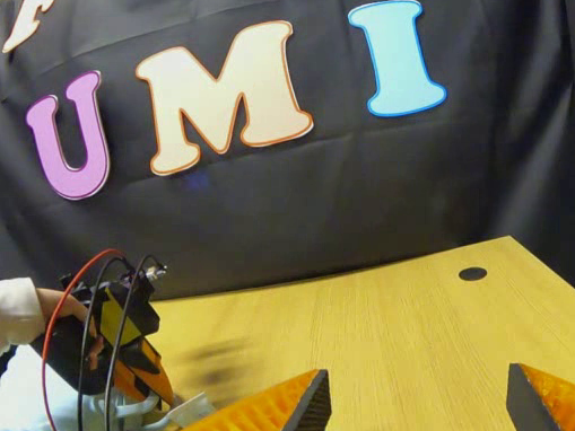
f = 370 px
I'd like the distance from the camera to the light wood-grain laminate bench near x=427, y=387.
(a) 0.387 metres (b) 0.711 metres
a
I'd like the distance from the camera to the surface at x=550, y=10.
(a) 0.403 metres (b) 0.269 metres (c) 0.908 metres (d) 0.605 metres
d
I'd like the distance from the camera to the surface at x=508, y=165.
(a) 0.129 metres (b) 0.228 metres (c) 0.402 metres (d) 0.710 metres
d
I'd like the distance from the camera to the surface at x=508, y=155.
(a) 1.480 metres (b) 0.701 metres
b
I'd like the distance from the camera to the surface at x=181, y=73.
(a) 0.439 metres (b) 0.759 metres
b
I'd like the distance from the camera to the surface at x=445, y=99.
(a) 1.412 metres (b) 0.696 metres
b
